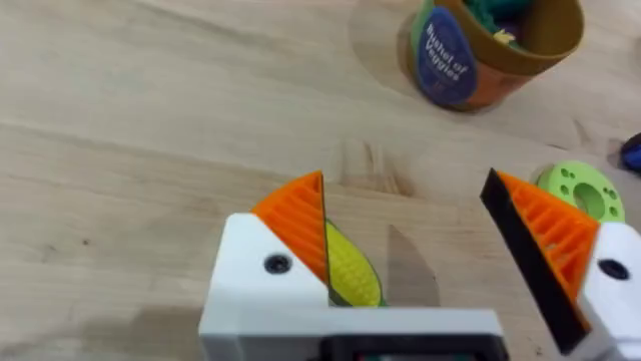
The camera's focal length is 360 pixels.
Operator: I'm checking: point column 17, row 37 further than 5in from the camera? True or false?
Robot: True.
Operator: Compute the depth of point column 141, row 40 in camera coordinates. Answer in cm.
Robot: 18.6cm.
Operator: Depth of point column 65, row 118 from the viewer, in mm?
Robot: 168mm.
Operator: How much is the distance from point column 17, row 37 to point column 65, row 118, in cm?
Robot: 4.6cm.
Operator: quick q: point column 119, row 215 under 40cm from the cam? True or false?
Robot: True.
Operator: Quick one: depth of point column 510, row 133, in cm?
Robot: 23.1cm.
